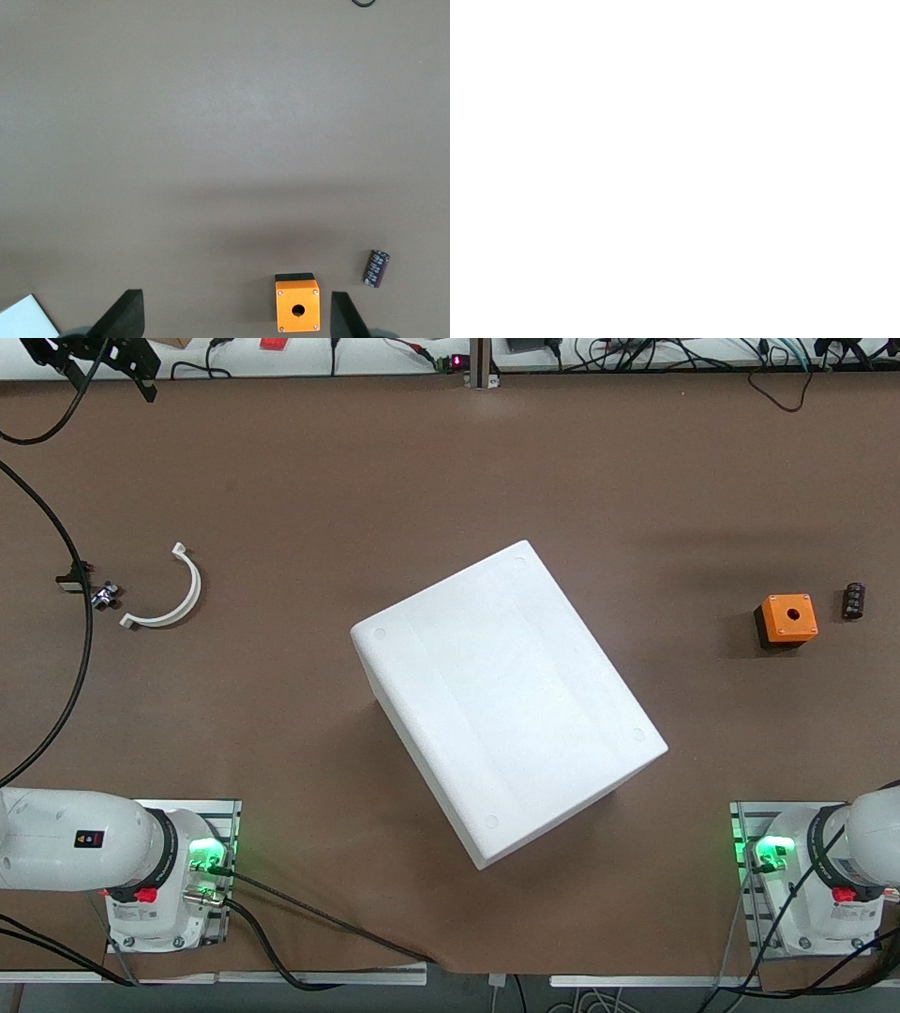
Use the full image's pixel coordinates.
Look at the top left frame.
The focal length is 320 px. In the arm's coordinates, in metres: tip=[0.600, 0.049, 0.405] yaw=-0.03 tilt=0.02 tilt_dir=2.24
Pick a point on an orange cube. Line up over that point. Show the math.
Orange cube: pixel (297, 308)
Where the gripper would land: (255, 193)
Offset right in the picture ≈ 0.070 m
Offset up in the picture ≈ -0.192 m
Picture right, in the arm's axes = (cos(yaw), sin(yaw)) = (cos(-0.03), sin(-0.03)) = (1.000, -0.030)
Picture up, in the arm's axes = (-sin(yaw), cos(yaw)) = (0.030, 1.000)
Move = offset right × picture right + offset up × picture up = 0.070 × (1.000, -0.030) + (-0.192) × (0.030, 1.000) = (0.064, -0.194) m
New position = tip + move = (0.600, 0.049) + (0.064, -0.194) = (0.664, -0.145) m
Distance to move = √(0.064² + (-0.194)²) = 0.204 m
Lined up already (within 0.02 m)? 0.204 ≥ 0.02, so no
